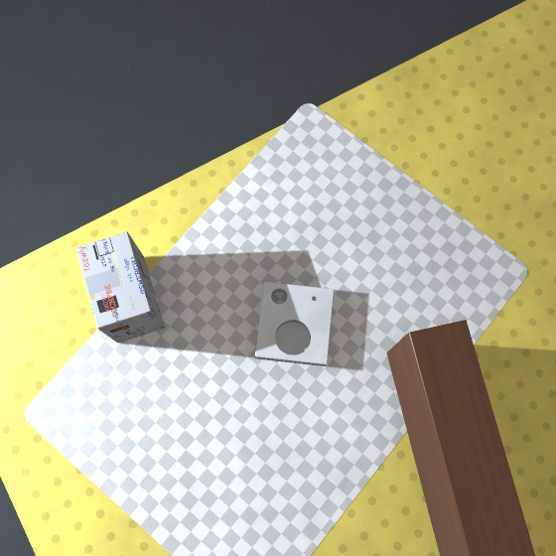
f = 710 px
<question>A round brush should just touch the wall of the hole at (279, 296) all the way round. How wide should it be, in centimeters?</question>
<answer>1.6</answer>
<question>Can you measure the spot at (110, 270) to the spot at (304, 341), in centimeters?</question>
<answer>20.3</answer>
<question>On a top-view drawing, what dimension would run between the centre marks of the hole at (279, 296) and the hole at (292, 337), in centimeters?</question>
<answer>4.4</answer>
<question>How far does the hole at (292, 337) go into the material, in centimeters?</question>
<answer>1.4</answer>
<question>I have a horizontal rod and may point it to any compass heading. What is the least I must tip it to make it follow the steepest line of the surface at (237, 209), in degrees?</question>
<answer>0</answer>
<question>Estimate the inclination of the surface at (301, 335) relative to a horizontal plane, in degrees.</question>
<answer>1</answer>
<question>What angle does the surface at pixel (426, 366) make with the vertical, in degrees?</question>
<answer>90</answer>
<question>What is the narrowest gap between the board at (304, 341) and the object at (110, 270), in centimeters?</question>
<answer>9.5</answer>
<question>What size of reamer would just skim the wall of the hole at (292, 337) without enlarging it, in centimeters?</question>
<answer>3.5</answer>
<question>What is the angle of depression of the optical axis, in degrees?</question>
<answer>76</answer>
